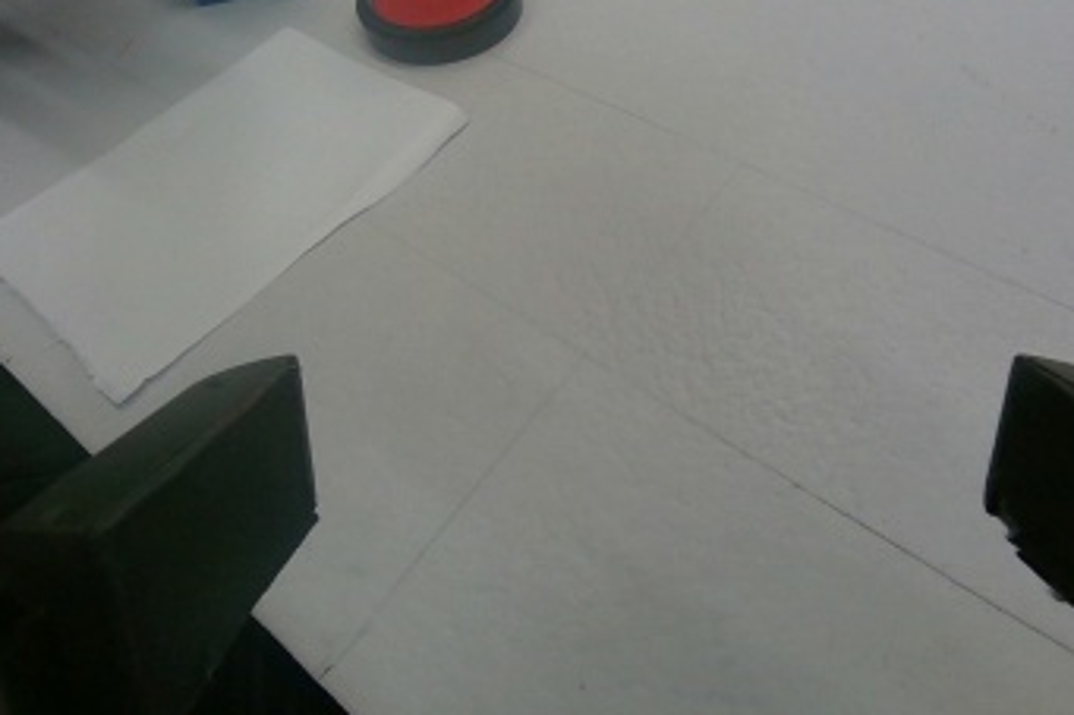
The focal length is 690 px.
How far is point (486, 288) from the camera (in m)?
0.219
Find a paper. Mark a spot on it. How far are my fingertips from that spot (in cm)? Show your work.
Where the fingertips would meet: at (638, 375), depth ≈ 11.2 cm
Paper: at (155, 237), depth ≈ 24.0 cm
Forward = object depth - fingertip depth = 24.0 - 11.2 = 12.8 cm
Right of the fingertips ≈ -16.0 cm
Down from the fingertips ≈ -4.1 cm
Straight-line distance = sqrt(forward^2 + right^2 + down^2) = sqrt(12.8^2 + (-16.0)^2 + (-4.1)^2) = 20.9 cm
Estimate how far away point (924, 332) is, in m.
0.199
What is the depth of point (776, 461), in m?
0.182
